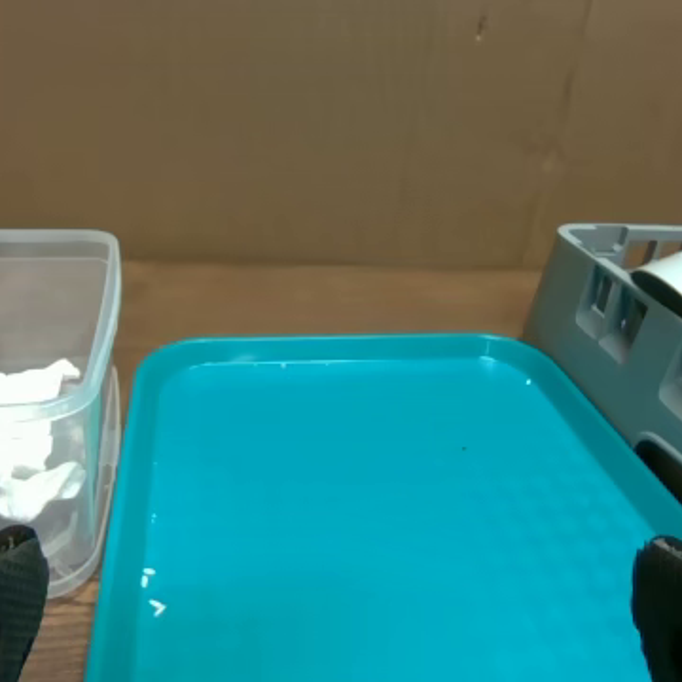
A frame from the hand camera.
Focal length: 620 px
For alignment with the teal tray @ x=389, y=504, is a rightward move of the end effector required? yep
Approach-axis distance from fingertips to the teal tray, please. Tell me briefly. Around 19.3 cm forward.
